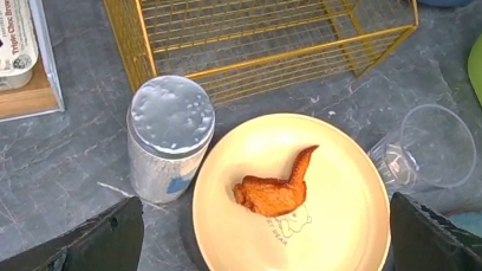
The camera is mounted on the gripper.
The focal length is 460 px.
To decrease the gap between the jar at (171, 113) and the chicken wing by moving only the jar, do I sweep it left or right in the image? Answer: right
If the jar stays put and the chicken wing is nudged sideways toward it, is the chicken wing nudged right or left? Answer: left
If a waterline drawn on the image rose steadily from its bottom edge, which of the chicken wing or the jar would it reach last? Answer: the jar
